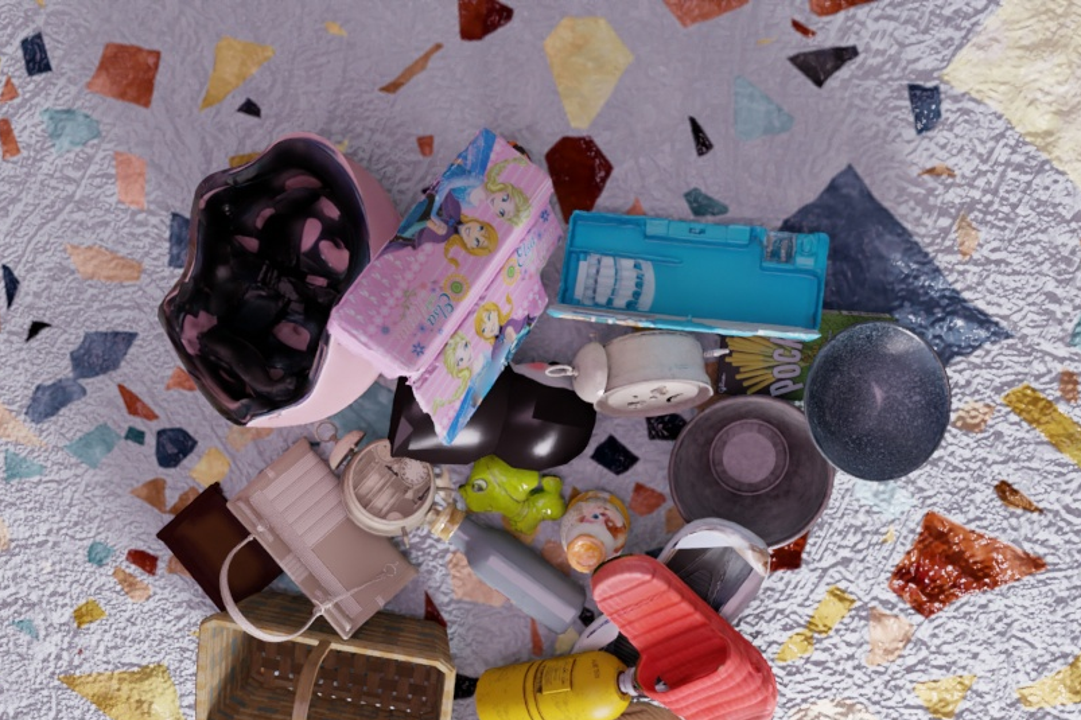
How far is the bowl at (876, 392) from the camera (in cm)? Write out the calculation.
Edge pixels: (876, 321), (876, 481)
Real size: about 13.8 cm
Apparent size = 481 - 321 = 160 px
Focal length: about 1240 px
Depth = focal length * real size / apparent size = 1240 * 13.8 / 160 = 107.0 cm
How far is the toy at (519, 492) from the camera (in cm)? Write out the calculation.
Edge pixels: (464, 483), (563, 513)
Real size: about 10.0 cm
Apparent size = sqrt((563 - 464)^2 + (513 - 483)^2) = 103 px
Depth = focal length * real size / apparent size = 1240 * 10.0 / 103 = 120.4 cm
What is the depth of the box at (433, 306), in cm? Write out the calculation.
Edge pixels: (547, 174), (384, 377)
Real size: about 21.2 cm
Apparent size = sqrt((547 - 384)^2 + (377 - 174)^2) = 260 px
Depth = focal length * real size / apparent size = 1240 * 21.2 / 260 = 101.1 cm
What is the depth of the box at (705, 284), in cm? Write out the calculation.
Edge pixels: (562, 263), (824, 289)
Real size: about 22.6 cm
Apparent size = sqrt((824 - 562)^2 + (289 - 263)^2) = 263 px
Depth = focal length * real size / apparent size = 1240 * 22.6 / 263 = 106.6 cm
